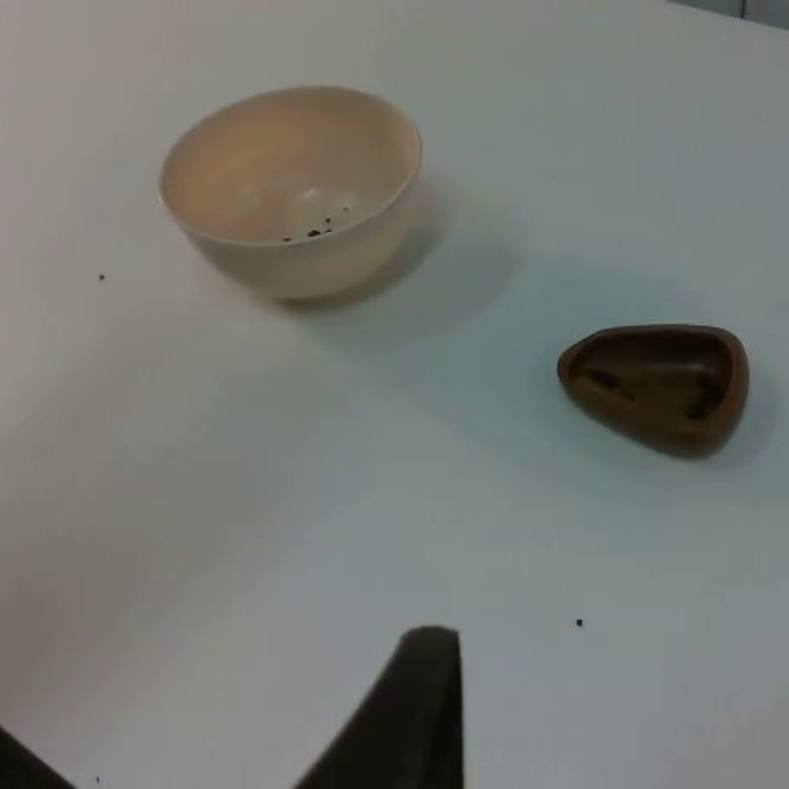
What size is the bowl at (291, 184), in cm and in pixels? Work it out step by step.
True span ≈ 13.5 cm
Edges: (161, 193), (411, 193)
Span in the image = 411 - 161 = 250 px
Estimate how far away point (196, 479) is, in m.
0.50
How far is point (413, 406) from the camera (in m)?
0.53
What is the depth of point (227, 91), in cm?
73.4
